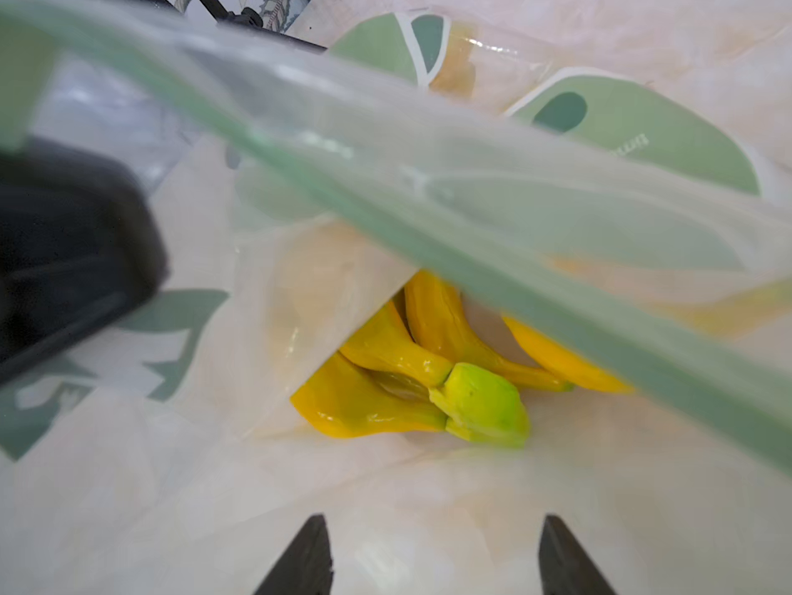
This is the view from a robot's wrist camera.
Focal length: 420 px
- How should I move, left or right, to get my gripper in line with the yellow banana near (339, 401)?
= left
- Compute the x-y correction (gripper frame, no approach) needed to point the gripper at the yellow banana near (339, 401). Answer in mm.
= 45 left, 28 down
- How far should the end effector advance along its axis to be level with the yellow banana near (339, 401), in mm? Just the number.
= 83
